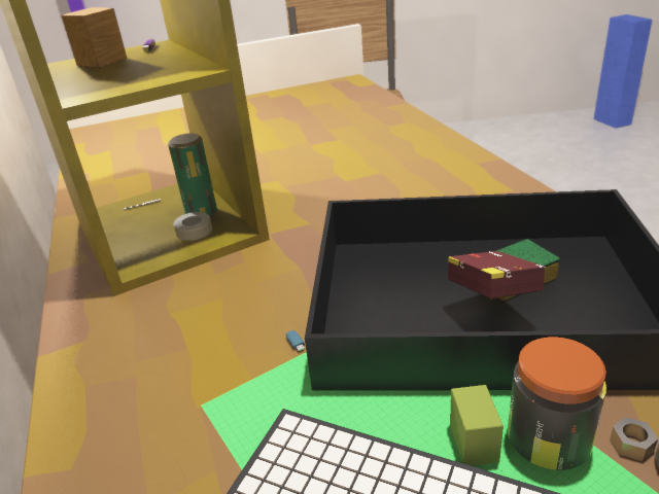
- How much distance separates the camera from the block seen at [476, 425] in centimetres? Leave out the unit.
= 50.6
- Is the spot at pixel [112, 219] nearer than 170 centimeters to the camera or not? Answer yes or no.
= yes
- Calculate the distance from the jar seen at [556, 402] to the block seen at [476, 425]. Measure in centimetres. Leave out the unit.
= 7.1
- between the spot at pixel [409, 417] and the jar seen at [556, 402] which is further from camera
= spot at pixel [409, 417]
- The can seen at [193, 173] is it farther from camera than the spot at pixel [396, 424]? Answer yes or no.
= yes
